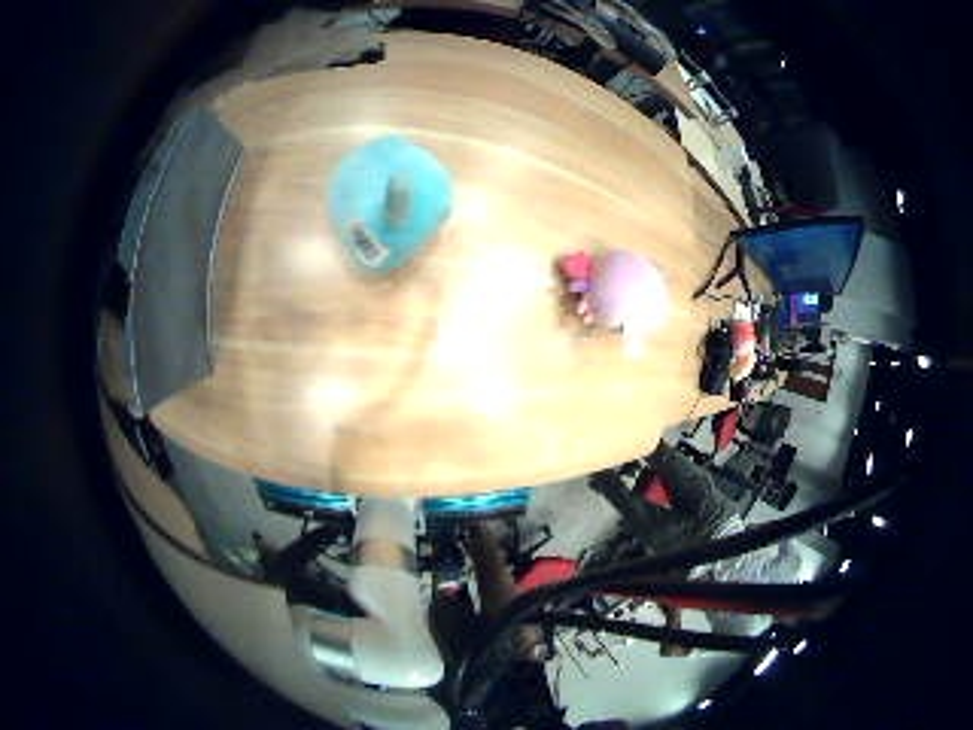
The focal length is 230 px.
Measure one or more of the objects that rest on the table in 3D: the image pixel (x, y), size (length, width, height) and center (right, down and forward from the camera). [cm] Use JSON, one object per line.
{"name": "light blue plate", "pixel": [390, 196], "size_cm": [10.6, 10.1, 12.4], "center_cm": [-8.5, -13.6, 15.7]}
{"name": "pink plush toy", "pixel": [576, 269], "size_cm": [5.1, 3.5, 3.9], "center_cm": [10.7, -11.2, 25.7]}

